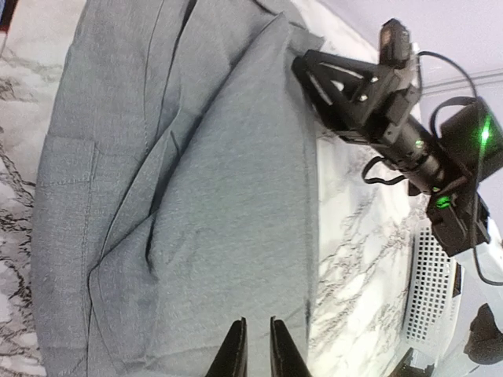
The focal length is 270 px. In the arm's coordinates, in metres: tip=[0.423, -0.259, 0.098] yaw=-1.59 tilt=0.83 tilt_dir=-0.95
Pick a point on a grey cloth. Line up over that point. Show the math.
Grey cloth: at (175, 214)
Going straight down, the gripper lands at: (169, 279)
Gap right in the image ~ 0.004 m
Gap up in the image ~ 0.043 m
Image right, in the arm's axes = (cos(yaw), sin(yaw)) = (cos(-1.59), sin(-1.59)) = (-0.019, -1.000)
Image up, in the arm's axes = (-sin(yaw), cos(yaw)) = (1.000, -0.019)
Move = gap right * image right + gap up * image up = 0.004 * (-0.019, -1.000) + 0.043 * (1.000, -0.019) = (0.043, -0.005) m
Target = tip + move = (0.423, -0.259) + (0.043, -0.005) = (0.466, -0.264) m
Distance to move = sqrt(0.043**2 + (-0.005)**2) = 0.043 m
Lined up already (within 0.02 m)? 0.043 >= 0.02, so no
